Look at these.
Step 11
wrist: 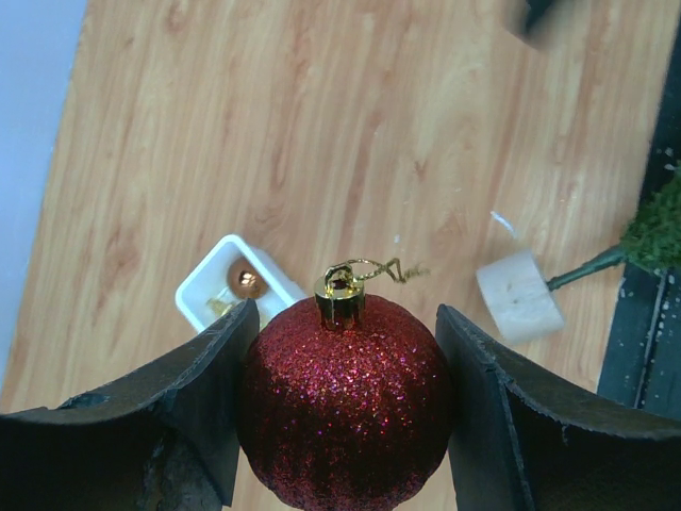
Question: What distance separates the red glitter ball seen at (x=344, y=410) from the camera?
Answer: 0.097 m

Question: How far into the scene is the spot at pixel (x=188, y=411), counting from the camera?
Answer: 0.080 m

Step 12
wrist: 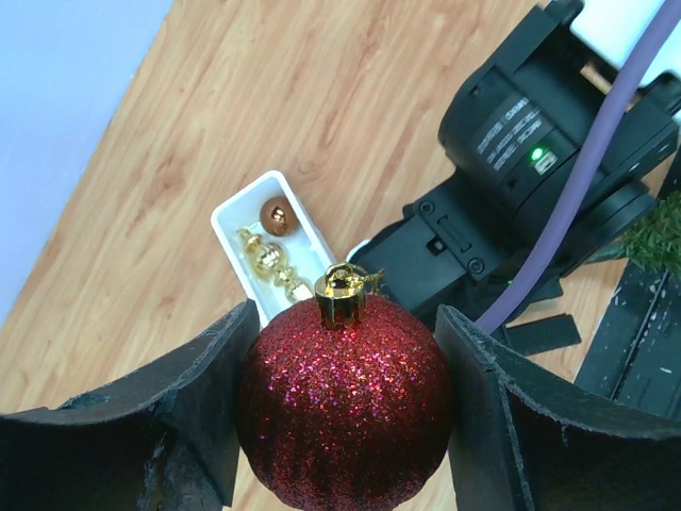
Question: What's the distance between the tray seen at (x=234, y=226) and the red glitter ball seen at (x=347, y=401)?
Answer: 0.469 m

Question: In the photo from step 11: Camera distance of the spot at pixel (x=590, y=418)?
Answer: 0.065 m

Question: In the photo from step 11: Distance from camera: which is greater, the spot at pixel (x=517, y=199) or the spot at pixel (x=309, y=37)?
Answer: the spot at pixel (x=309, y=37)

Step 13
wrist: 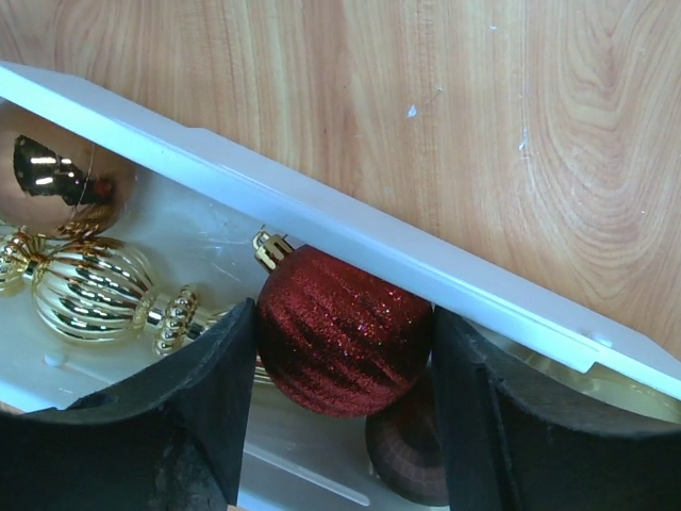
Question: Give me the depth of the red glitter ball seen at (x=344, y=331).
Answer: 0.125 m

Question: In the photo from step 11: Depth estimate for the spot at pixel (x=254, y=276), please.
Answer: 0.479 m

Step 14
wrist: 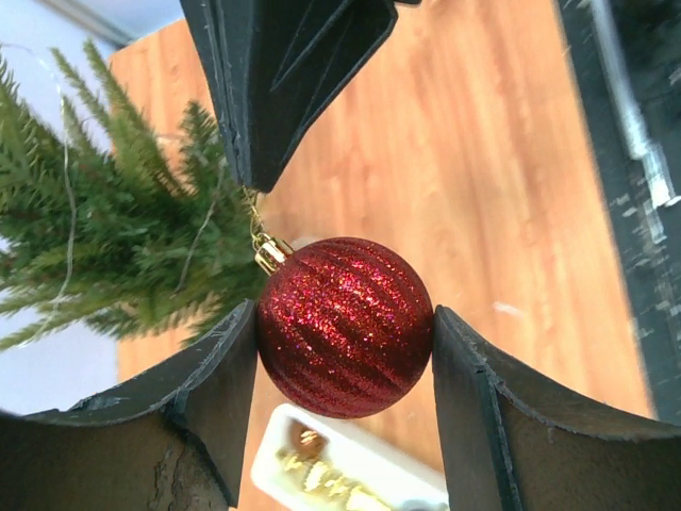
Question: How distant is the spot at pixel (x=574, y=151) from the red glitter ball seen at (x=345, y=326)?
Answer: 0.450 m

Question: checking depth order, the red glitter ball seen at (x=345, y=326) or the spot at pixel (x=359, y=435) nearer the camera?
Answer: the red glitter ball seen at (x=345, y=326)

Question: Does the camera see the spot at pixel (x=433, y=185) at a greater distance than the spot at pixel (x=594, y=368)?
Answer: yes

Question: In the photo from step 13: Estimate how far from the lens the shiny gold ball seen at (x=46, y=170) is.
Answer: 0.140 m

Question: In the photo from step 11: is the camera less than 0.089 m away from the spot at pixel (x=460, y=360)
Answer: no

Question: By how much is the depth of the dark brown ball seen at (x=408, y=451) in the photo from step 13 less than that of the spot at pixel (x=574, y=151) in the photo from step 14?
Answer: 0.330 m

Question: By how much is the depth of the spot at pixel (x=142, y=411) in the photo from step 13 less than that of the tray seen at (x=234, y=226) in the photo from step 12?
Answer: 0.479 m

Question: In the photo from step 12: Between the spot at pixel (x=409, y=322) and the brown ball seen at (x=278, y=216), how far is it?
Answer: 0.424 m

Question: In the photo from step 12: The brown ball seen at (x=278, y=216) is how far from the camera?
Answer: 0.525 m

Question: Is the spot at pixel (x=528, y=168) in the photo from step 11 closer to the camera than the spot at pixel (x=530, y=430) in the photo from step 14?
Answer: no

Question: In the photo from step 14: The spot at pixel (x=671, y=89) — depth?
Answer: 0.447 m

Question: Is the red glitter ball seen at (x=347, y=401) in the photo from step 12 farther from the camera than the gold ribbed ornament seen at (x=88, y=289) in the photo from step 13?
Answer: no

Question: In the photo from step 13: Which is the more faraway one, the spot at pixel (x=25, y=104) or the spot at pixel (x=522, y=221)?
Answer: the spot at pixel (x=522, y=221)

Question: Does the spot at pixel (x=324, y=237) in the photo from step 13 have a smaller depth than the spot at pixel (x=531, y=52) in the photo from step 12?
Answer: yes

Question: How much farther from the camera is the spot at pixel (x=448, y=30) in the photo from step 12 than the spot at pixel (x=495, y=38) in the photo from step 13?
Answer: 0.403 m

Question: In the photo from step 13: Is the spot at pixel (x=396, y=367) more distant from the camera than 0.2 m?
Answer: no

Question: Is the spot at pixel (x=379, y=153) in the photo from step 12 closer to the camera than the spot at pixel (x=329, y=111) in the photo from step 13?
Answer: no

